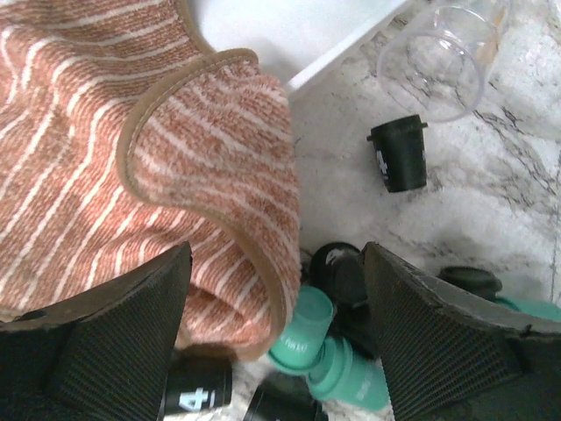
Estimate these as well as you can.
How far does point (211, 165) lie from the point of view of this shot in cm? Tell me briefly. The camera depth at point (211, 165) is 15.5 centimeters.
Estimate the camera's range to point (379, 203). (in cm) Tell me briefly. The range from the camera to point (379, 203) is 22.8 centimeters.
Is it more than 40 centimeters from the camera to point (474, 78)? No
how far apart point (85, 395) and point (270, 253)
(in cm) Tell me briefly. The 3D distance between point (85, 395) and point (270, 253) comes to 10.4 centimeters.
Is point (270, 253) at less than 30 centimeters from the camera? Yes
